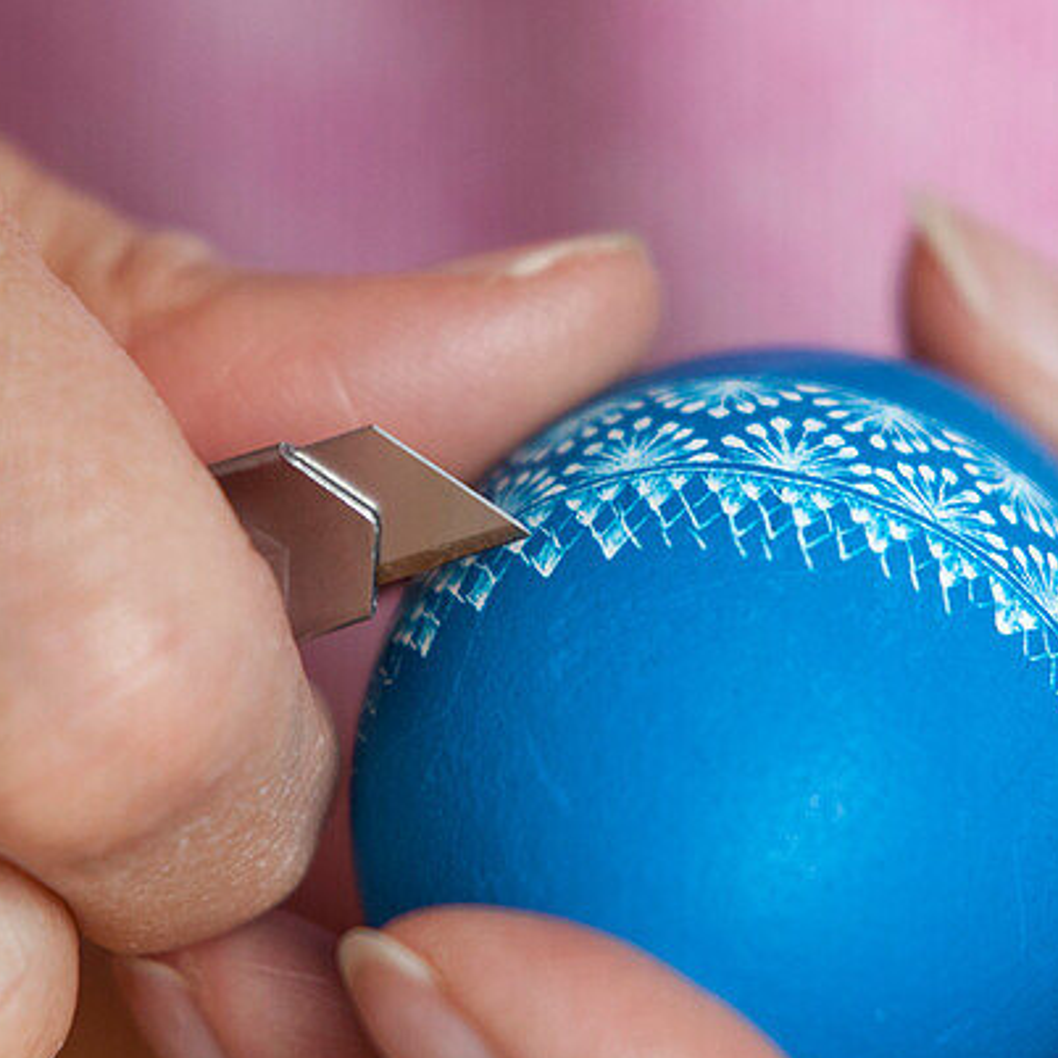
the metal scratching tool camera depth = 16.3cm
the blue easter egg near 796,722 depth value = 16.4cm
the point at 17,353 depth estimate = 15.1cm
